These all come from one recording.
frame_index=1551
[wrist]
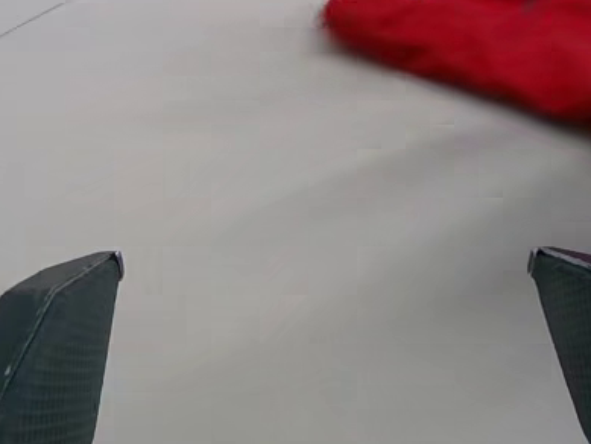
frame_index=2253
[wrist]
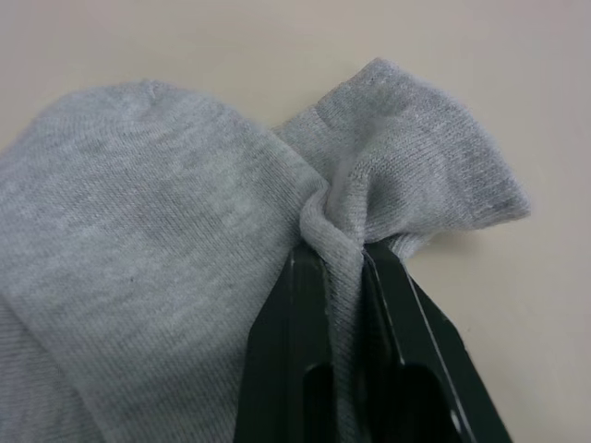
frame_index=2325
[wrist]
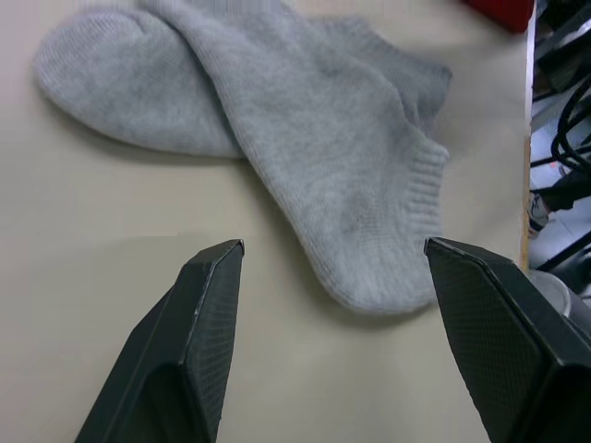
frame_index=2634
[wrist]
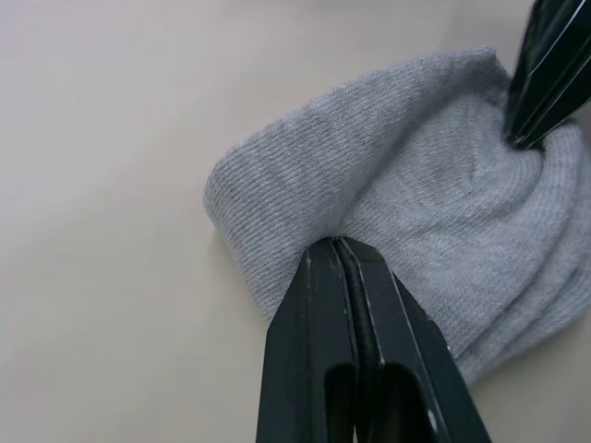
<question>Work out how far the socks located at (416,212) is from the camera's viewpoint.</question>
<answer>105 millimetres.</answer>
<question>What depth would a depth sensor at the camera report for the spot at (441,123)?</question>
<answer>114 millimetres.</answer>
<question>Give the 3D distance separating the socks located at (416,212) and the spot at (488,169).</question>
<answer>31 millimetres.</answer>
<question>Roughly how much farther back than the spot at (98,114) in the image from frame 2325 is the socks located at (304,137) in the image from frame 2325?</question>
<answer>32 millimetres.</answer>
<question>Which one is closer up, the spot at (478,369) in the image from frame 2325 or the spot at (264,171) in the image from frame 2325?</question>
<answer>The spot at (478,369) in the image from frame 2325.</answer>
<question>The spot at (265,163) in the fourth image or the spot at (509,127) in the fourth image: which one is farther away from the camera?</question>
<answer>The spot at (509,127) in the fourth image.</answer>
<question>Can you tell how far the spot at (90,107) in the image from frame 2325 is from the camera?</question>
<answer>111 millimetres.</answer>
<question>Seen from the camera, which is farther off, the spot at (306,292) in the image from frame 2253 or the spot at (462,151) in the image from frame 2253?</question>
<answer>The spot at (462,151) in the image from frame 2253.</answer>
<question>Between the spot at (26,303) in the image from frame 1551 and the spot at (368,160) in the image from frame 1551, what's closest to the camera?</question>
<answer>The spot at (26,303) in the image from frame 1551.</answer>
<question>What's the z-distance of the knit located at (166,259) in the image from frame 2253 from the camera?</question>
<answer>86 millimetres.</answer>
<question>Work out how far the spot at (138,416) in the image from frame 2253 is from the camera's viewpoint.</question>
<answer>70 millimetres.</answer>
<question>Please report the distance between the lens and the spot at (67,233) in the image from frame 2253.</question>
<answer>84 millimetres.</answer>
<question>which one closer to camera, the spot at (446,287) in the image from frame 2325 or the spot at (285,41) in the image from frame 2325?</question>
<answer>The spot at (446,287) in the image from frame 2325.</answer>
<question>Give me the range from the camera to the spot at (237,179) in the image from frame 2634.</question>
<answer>86 millimetres.</answer>
